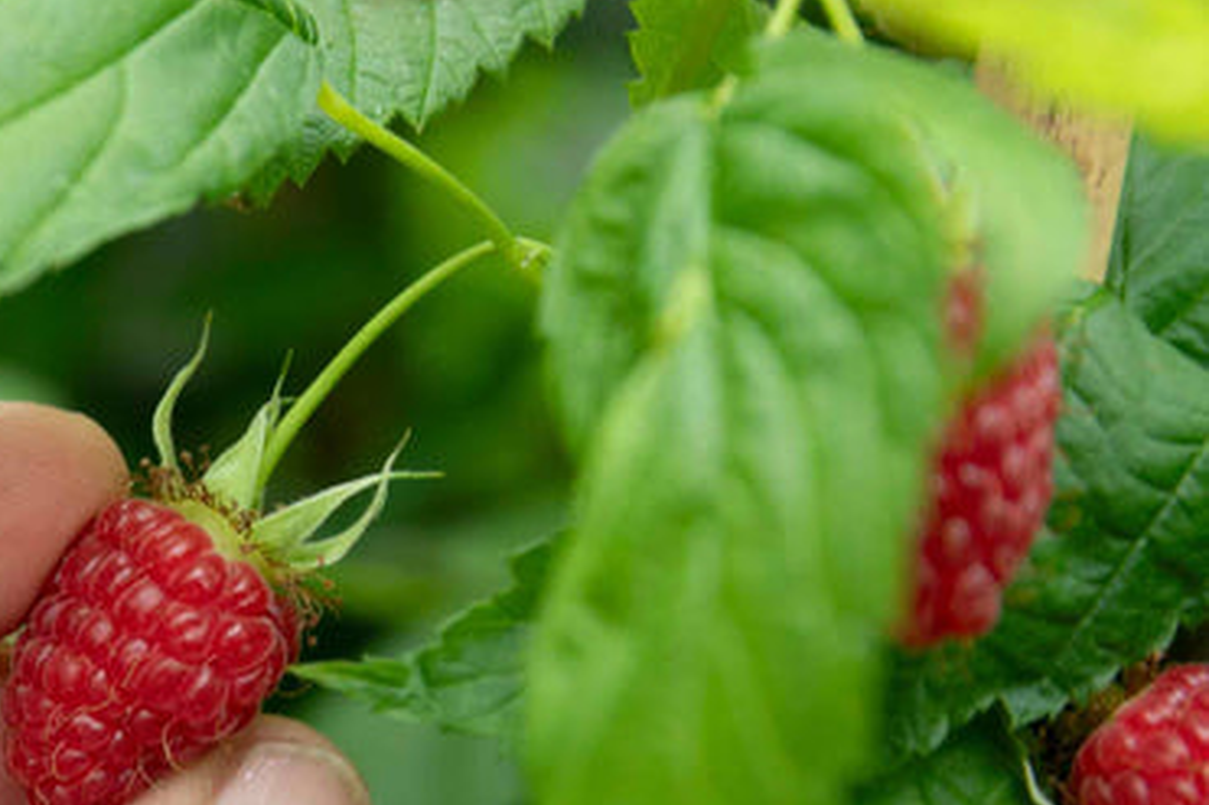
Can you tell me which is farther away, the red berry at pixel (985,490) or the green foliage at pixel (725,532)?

red berry

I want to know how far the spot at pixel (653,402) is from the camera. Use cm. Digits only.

18.4

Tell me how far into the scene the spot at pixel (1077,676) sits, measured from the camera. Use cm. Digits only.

24.3

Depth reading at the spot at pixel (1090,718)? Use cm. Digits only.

26.0

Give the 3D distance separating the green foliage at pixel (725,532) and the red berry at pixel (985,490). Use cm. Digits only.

3.6

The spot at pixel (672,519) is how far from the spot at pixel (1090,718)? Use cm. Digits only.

9.3

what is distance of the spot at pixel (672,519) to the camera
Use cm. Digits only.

18.1

